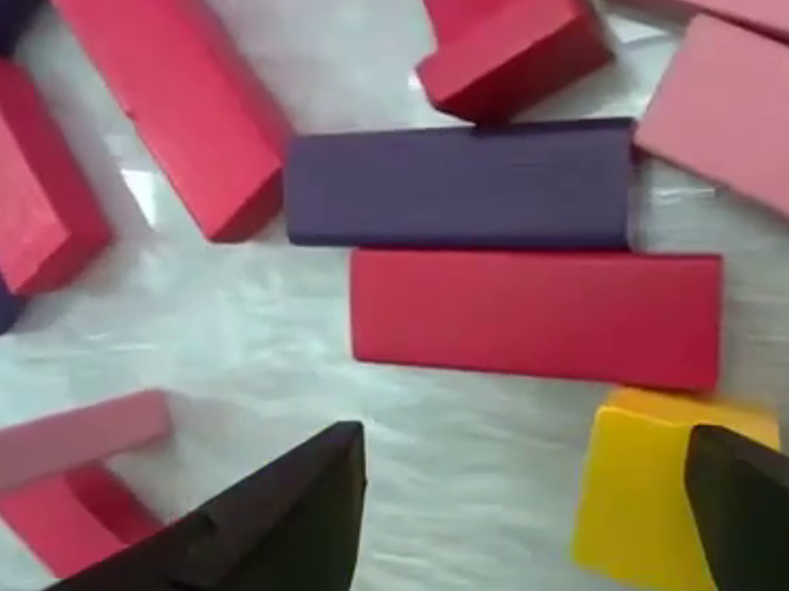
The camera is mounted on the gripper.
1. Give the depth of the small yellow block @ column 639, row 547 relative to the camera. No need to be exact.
12 cm
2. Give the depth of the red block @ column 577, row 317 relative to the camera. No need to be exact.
13 cm
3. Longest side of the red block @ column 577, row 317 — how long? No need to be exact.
7 cm
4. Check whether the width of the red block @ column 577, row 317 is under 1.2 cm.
No
